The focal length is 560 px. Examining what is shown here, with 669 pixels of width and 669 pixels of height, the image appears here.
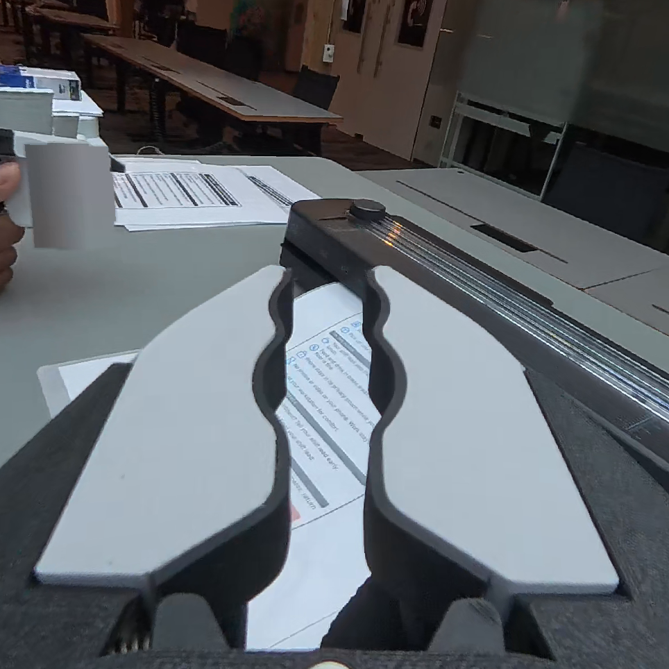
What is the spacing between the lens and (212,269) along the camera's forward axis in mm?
510

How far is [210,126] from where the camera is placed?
4.37 meters

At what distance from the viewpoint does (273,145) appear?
3.79 meters

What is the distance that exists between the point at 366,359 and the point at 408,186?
2244mm

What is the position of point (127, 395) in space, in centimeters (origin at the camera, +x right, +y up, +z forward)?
(-3.3, -0.9, 8.8)

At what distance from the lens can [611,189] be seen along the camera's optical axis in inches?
96.20

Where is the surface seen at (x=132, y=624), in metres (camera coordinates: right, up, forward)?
(-0.022, -0.032, 0.063)

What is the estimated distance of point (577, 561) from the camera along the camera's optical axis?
0.07 metres

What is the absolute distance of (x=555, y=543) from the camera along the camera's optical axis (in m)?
0.07

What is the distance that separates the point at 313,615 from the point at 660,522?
20.1cm

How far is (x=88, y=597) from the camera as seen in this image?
0.06 m

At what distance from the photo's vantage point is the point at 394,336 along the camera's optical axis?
103 mm

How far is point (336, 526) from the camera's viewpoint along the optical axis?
285mm

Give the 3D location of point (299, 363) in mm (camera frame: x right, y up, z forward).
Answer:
(-25, -19, 389)
